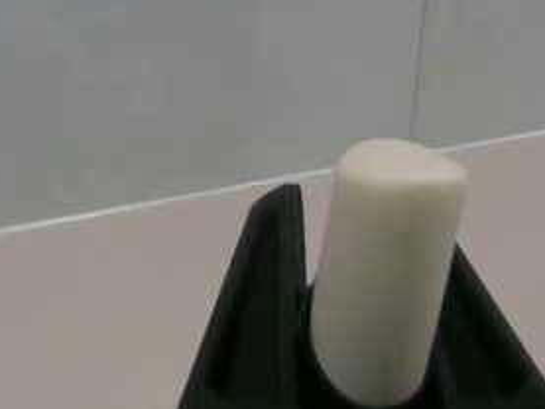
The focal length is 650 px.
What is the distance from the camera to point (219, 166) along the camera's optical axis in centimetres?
62.4

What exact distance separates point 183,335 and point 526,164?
15.53 inches

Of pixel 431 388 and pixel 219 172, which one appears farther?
pixel 219 172

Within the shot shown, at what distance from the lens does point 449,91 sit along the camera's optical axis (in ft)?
2.090

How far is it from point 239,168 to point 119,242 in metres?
0.136

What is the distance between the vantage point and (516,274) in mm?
534

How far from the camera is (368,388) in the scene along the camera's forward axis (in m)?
0.075

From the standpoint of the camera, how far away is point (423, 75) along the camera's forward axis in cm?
61.9

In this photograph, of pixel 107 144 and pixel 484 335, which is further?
pixel 107 144

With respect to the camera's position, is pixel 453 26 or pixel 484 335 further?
pixel 453 26

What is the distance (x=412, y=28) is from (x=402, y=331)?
54.9 centimetres

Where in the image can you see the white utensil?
(388, 250)

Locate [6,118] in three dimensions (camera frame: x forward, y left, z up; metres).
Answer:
(0.547, 0.224, 0.071)

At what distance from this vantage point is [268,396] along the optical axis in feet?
0.244

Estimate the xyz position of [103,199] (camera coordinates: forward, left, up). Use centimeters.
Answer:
(61.6, 16.3, 0.3)

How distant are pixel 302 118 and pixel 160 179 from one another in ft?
0.485

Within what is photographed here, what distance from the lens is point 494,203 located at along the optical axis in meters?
0.606

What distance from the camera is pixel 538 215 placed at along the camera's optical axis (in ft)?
1.939
